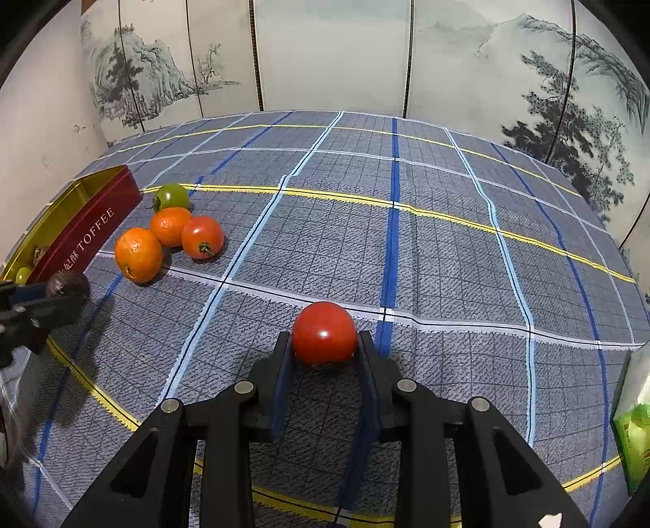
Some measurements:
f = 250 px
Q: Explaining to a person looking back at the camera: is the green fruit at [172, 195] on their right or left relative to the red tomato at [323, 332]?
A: right
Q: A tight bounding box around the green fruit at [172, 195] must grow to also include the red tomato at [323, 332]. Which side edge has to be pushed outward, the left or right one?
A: right
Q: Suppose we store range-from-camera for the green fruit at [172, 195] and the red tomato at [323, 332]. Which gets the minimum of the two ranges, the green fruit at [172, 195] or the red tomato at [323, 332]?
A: the red tomato
